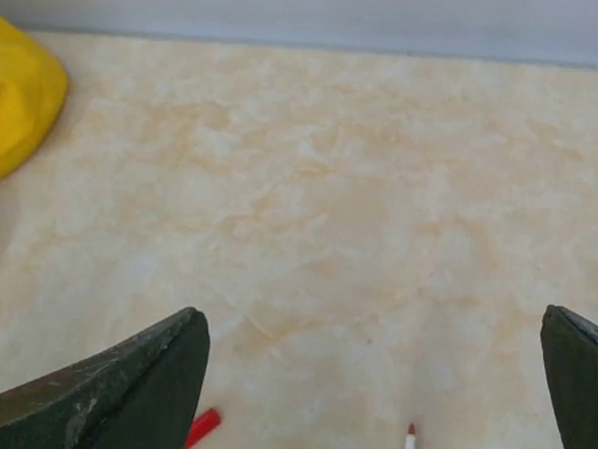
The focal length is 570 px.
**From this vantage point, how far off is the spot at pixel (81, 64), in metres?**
Around 0.560 metres.

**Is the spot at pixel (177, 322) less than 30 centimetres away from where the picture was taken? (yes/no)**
yes

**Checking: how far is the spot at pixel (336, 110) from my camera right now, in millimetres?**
Looks like 455 millimetres.

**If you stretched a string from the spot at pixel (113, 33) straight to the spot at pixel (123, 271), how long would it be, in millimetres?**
Around 266 millimetres.

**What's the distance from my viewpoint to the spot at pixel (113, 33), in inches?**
Close to 22.8 inches.

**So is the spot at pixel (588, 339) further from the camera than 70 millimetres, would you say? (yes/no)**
yes

